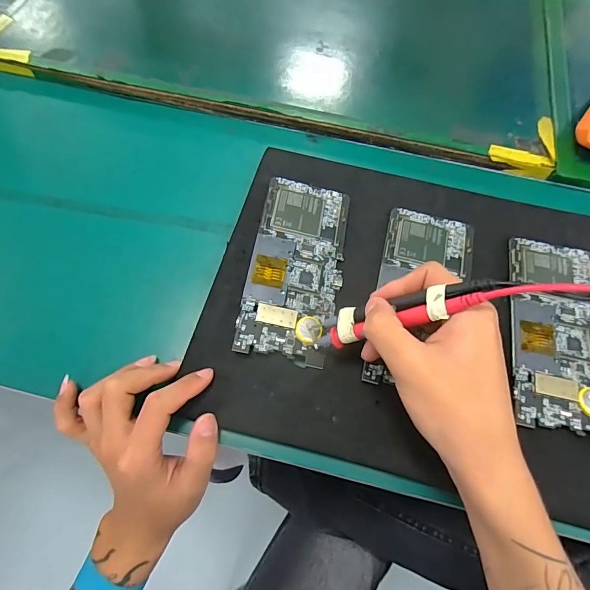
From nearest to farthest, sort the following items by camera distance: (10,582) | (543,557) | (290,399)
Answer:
(543,557)
(290,399)
(10,582)

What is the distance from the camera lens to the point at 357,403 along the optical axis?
0.279 meters

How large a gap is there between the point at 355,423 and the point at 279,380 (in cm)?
6.1

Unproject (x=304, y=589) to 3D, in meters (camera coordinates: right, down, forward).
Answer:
(0.009, 0.290, 0.397)

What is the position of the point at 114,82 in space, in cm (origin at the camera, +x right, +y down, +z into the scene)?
(-18.7, -22.0, 39.6)

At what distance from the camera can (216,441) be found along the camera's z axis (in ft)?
0.870

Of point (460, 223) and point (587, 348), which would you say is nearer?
point (587, 348)

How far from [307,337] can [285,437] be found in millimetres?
71

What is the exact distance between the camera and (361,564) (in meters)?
0.421

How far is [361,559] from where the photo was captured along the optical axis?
422mm

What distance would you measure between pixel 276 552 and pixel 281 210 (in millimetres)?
382

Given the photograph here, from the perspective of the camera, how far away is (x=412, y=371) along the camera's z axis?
0.697ft

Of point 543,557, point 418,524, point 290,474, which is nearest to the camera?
point 543,557

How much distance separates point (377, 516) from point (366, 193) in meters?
0.311

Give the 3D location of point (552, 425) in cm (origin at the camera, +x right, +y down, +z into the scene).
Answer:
(17.6, 8.9, 27.0)

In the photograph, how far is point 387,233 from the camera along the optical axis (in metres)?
0.332

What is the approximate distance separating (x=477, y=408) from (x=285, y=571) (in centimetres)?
33.4

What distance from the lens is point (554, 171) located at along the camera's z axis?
0.362 meters

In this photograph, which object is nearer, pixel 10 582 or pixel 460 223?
pixel 460 223

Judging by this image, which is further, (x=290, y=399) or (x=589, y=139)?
(x=589, y=139)

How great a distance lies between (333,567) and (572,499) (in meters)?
0.253

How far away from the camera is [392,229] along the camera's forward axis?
1.080 feet

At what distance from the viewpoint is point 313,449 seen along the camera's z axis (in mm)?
268
